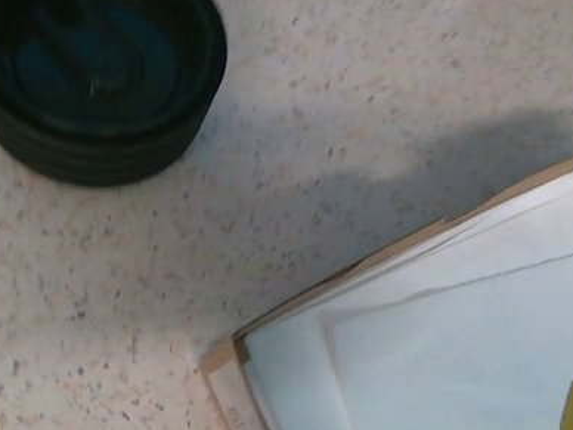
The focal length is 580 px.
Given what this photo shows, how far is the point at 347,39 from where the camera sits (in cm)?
30.3

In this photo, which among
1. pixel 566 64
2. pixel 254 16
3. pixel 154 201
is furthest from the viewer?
pixel 566 64

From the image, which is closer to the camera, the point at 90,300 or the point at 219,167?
the point at 90,300

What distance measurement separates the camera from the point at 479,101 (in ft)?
1.026

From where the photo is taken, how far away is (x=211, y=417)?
0.696ft

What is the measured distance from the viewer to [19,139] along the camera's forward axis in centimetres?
19.1

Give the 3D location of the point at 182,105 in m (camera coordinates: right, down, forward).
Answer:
(-0.036, -0.038, 0.198)

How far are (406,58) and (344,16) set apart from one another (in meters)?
0.040

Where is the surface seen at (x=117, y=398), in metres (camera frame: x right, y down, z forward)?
(-0.060, 0.065, 0.205)

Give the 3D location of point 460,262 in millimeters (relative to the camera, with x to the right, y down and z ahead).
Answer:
(67, 18, 228)

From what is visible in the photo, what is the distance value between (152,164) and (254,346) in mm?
80

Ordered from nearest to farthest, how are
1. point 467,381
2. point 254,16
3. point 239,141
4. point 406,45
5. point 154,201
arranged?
point 467,381 → point 154,201 → point 239,141 → point 254,16 → point 406,45

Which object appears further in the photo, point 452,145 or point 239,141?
point 452,145

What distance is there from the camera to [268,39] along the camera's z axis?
11.30 inches

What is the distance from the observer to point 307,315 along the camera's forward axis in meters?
0.194

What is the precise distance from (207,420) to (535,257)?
145 millimetres

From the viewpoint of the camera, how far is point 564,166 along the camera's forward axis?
24.7cm

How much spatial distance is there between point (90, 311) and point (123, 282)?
1.6 cm

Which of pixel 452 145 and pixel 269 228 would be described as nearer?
pixel 269 228

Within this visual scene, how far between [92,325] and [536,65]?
0.282m

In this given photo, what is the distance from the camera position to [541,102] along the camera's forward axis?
1.071ft

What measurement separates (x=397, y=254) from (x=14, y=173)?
0.499 ft

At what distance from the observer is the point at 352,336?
0.203 metres
